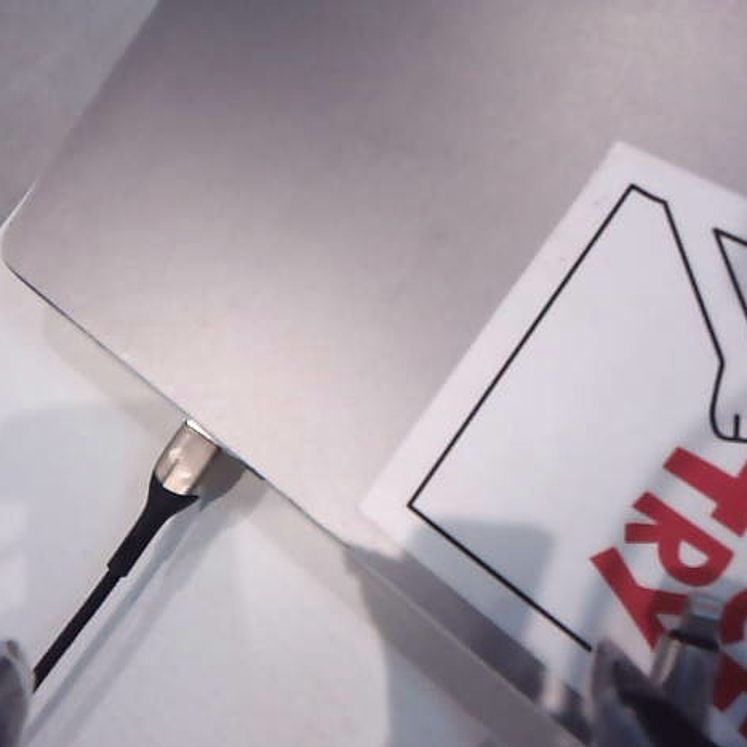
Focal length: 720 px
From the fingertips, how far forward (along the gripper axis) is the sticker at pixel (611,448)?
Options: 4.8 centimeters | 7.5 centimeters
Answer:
4.8 centimeters
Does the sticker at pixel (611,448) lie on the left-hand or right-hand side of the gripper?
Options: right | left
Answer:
right
